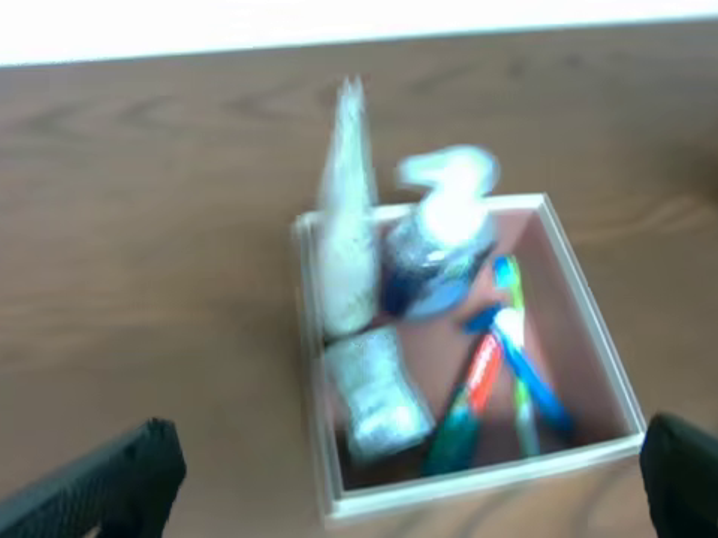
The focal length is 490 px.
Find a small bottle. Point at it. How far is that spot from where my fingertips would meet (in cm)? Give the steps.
Where the fingertips would meet: at (396, 441), depth ≈ 9.5 cm
Small bottle: at (442, 239), depth ≈ 31.9 cm
Ahead = object depth − fingertip depth = 31.9 − 9.5 = 22.4 cm
Right of the fingertips ≈ 2.8 cm
Down from the fingertips ≈ -5.3 cm
Total distance = √(ahead² + right² + down²) = √(22.4² + 2.8² + (-5.3)²) = 23.2 cm
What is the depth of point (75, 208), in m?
0.43
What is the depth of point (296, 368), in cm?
38.2
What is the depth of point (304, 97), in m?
0.54
